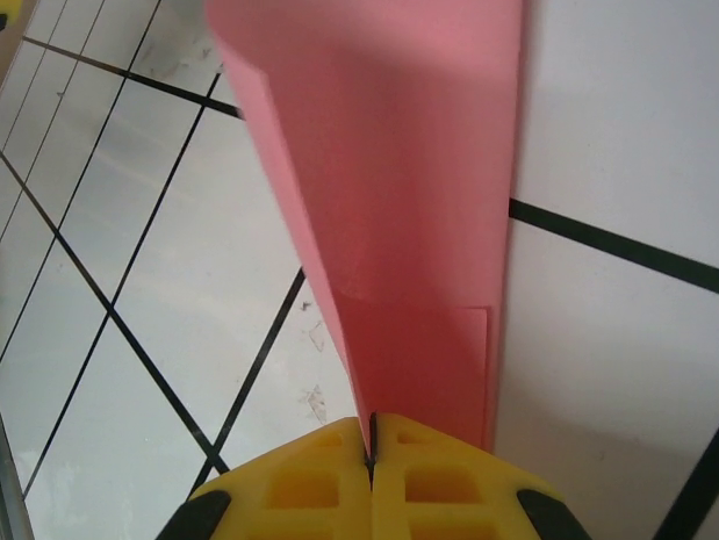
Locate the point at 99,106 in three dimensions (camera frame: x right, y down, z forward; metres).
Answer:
(-0.156, -0.098, 0.274)

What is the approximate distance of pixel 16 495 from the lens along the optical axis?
0.702 feet

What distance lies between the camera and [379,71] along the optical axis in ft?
0.408

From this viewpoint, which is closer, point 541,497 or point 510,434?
point 541,497

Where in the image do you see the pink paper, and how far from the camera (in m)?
[386,199], 0.112 m

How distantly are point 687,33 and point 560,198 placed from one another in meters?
0.038

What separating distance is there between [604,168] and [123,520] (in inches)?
7.22

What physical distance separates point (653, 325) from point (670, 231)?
0.017 metres

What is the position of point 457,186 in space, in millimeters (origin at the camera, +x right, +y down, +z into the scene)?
(23, -19, 106)

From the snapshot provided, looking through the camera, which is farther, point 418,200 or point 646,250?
point 418,200

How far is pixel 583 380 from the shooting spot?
83mm

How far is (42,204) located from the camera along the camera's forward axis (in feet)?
0.970

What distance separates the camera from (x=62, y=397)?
0.695 ft

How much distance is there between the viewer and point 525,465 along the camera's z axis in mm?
86

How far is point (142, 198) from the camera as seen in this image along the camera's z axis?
21.0 centimetres

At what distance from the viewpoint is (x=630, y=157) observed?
0.087 metres

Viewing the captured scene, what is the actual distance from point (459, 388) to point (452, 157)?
0.174 ft

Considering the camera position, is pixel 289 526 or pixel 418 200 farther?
pixel 418 200
